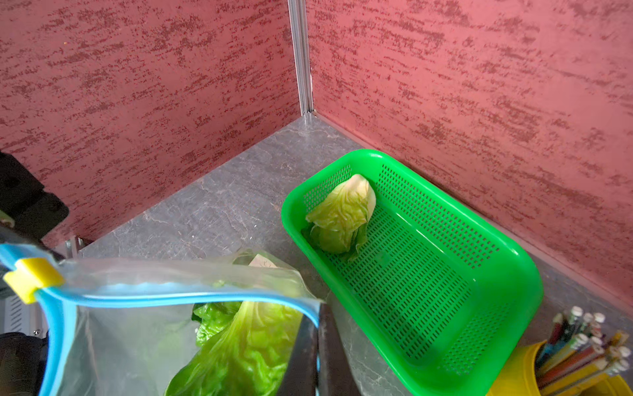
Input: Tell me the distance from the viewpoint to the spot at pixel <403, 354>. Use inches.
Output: Approximately 13.8 inches.
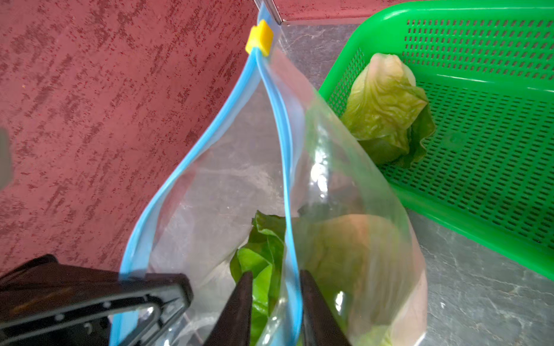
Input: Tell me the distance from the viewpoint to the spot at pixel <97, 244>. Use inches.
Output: Approximately 18.2 inches.
